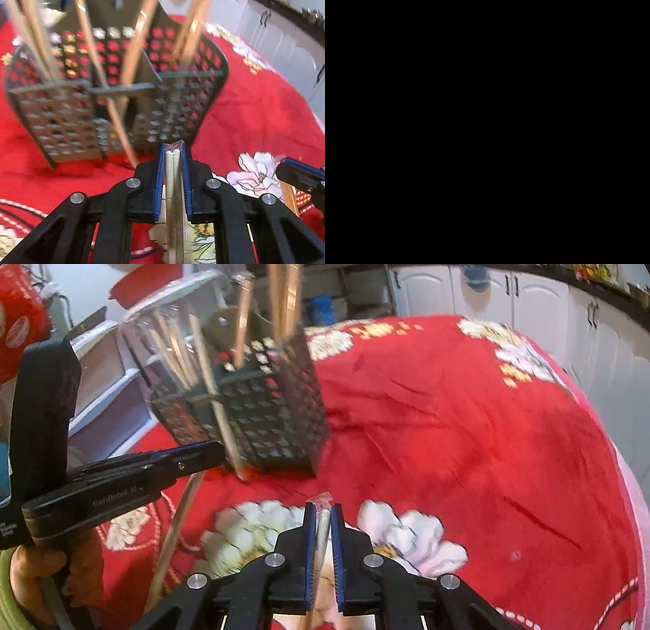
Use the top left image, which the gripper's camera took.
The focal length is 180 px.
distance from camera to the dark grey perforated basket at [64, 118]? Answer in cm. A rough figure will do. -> 13
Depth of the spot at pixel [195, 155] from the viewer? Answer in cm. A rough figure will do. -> 22
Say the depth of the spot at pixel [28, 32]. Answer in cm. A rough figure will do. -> 11
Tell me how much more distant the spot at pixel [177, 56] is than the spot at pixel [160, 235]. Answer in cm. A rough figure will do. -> 3
